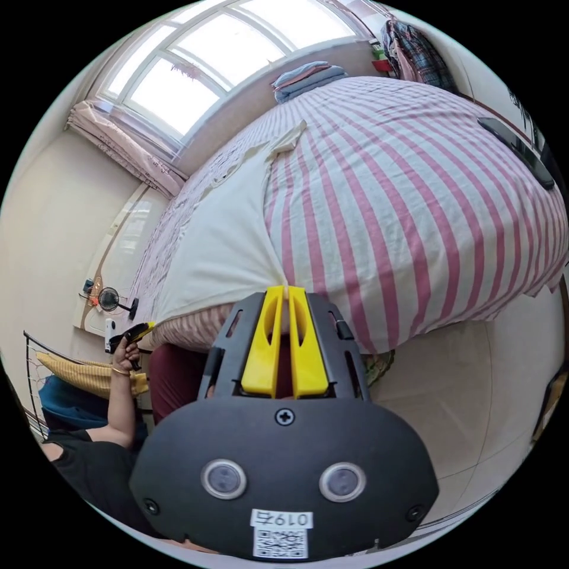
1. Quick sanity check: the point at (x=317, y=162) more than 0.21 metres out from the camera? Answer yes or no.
yes
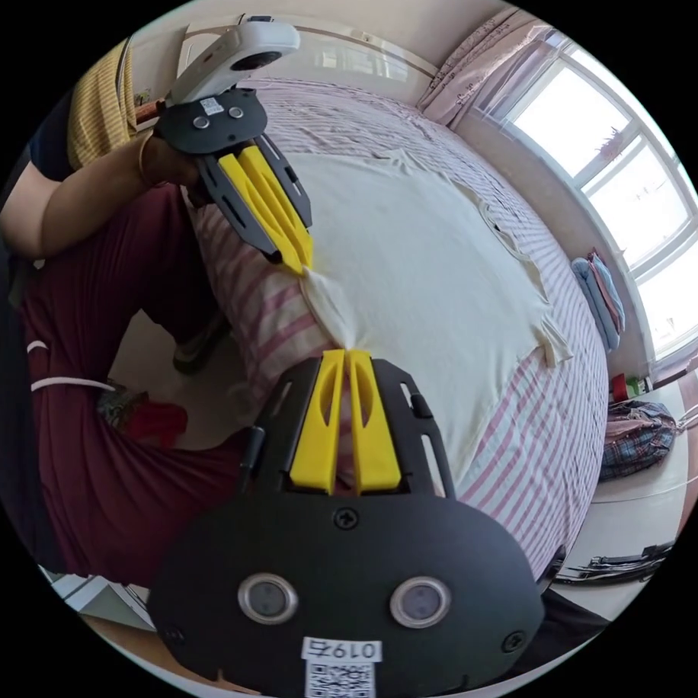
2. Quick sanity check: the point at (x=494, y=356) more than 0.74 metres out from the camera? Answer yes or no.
no
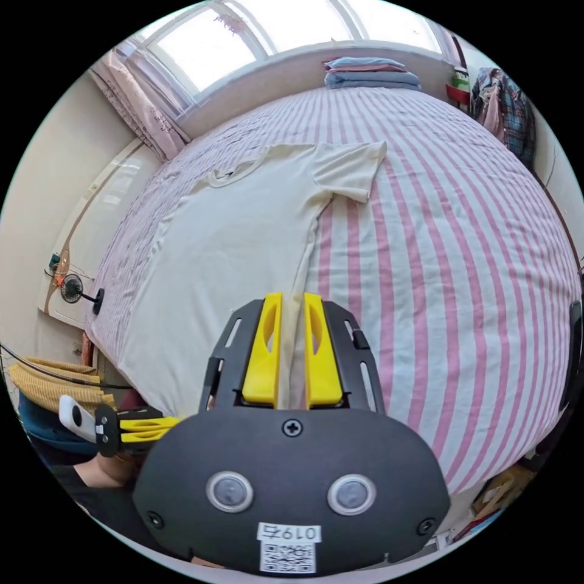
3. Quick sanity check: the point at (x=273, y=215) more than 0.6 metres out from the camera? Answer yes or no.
no
